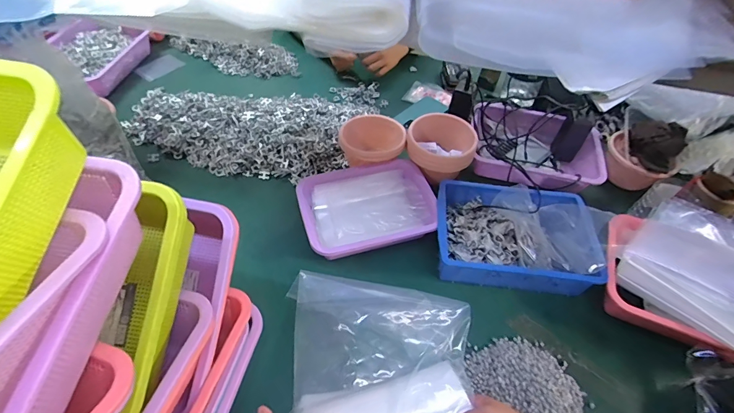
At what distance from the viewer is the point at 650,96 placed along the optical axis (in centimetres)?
89.7

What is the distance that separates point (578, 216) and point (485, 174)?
0.22 meters

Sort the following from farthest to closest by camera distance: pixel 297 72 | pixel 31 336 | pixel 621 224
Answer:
pixel 297 72, pixel 621 224, pixel 31 336

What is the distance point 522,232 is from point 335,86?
0.67m

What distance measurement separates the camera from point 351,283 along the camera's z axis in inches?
27.52

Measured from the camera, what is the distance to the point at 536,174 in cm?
84.7

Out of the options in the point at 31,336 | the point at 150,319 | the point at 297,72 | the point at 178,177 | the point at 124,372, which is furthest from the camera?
the point at 297,72

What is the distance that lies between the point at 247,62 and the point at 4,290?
3.294 ft

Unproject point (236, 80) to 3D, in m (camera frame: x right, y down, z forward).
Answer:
(-0.391, -0.376, 1.106)

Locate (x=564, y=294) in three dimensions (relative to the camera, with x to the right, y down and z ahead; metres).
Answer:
(0.377, 0.168, 0.705)

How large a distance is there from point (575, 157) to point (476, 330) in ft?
1.85

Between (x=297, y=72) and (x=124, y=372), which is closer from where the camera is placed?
(x=124, y=372)

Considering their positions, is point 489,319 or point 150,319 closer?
point 150,319

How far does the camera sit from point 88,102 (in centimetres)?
65.6

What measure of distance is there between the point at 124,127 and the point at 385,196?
68.1 centimetres

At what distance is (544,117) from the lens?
933 mm

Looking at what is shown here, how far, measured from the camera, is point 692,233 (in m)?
0.72

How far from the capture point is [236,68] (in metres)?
1.10

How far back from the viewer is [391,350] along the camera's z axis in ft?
2.06

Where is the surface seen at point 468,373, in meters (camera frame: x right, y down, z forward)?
(0.166, 0.272, 0.603)

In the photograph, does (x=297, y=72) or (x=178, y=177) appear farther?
(x=297, y=72)

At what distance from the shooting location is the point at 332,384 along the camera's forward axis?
0.59 metres

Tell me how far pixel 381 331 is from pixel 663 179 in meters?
0.70
